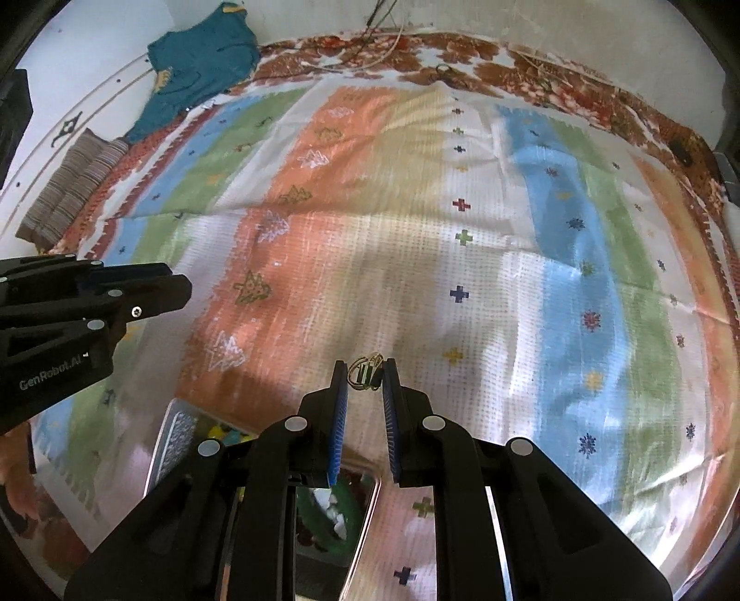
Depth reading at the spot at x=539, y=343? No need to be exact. 21 cm.
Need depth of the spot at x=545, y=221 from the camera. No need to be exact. 27 cm.
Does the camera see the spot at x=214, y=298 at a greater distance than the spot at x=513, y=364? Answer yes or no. Yes.
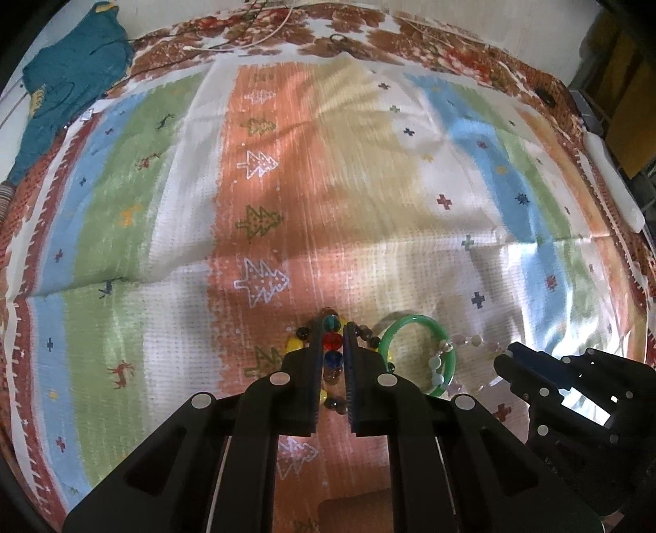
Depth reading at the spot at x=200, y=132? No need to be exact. 24 cm.
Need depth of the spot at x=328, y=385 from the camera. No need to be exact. 17 cm.
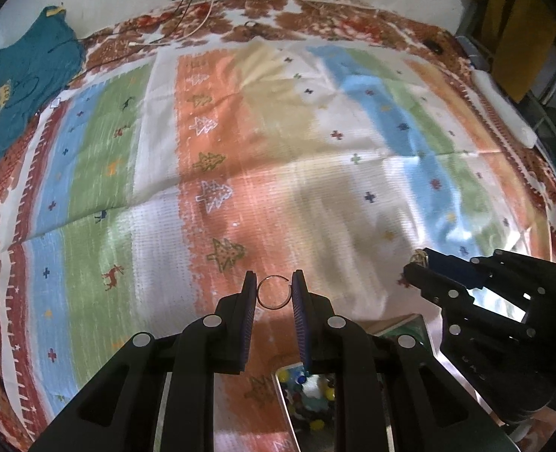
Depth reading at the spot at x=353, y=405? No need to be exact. 4 cm.
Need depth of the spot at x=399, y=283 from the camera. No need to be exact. 24 cm.
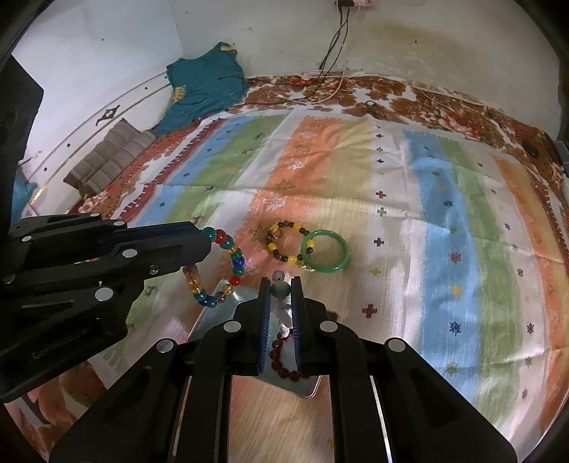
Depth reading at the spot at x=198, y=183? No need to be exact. 48 cm.
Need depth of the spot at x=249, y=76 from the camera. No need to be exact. 93 cm.
